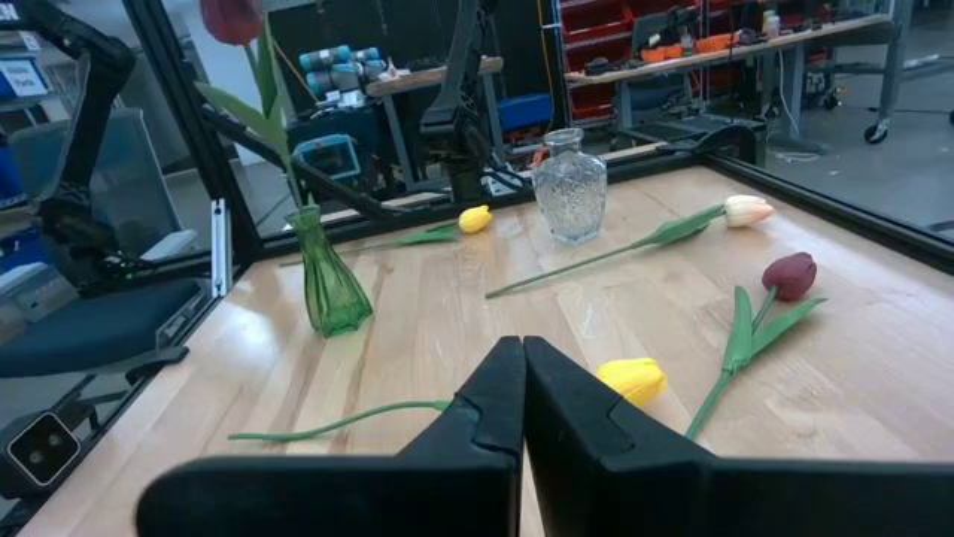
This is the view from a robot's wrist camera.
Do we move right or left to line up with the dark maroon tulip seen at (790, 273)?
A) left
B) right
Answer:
B)
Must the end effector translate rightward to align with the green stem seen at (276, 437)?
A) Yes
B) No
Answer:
B)
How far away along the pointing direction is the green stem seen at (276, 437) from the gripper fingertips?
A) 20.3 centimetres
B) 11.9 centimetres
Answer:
A)
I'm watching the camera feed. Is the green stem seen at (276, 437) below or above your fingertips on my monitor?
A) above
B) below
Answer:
B)
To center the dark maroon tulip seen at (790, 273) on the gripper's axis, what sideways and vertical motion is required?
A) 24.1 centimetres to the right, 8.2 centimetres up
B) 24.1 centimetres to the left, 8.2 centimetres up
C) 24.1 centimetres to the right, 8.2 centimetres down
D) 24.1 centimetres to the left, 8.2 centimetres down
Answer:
C)
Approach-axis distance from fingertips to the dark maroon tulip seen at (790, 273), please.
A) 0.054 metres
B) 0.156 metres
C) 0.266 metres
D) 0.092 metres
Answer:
C)
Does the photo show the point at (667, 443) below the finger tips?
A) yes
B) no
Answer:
A)
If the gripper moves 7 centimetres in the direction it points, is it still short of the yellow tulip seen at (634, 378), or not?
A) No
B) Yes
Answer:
B)
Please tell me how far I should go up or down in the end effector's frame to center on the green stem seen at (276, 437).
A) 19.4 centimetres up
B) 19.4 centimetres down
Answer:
B)
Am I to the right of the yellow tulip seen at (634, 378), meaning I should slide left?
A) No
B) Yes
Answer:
A)
